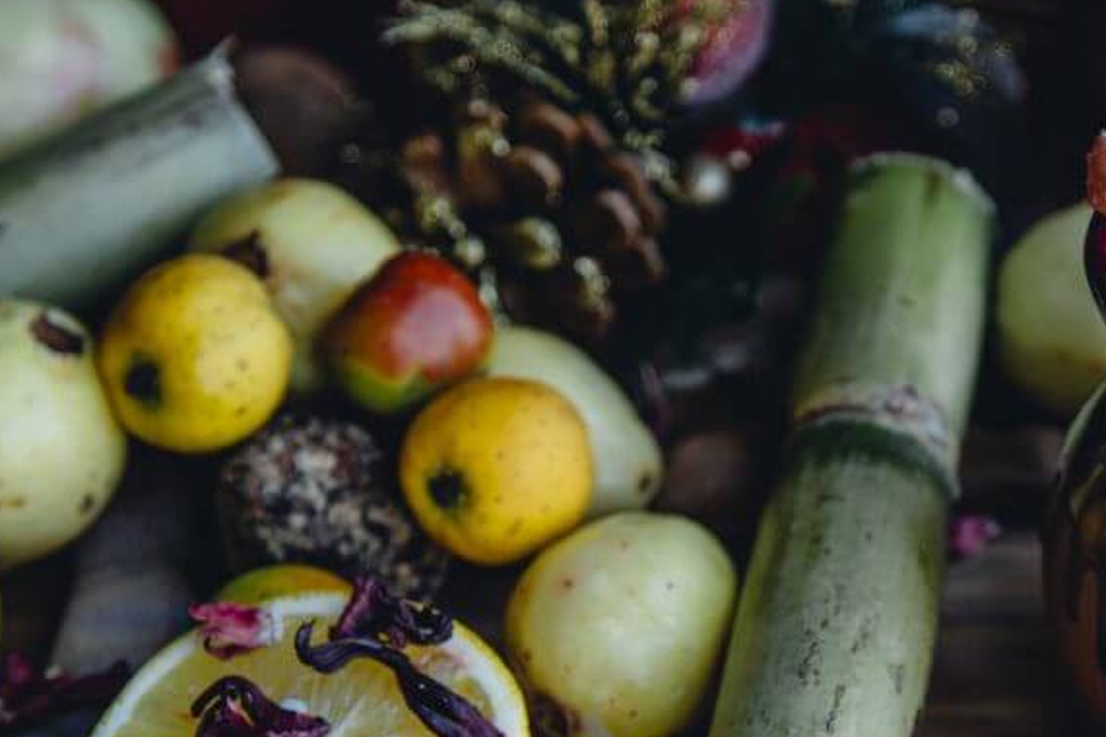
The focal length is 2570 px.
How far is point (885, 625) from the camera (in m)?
0.427
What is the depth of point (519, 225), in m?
0.500
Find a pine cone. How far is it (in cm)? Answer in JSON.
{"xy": [540, 214], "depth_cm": 50.4}
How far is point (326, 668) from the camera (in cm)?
39.9
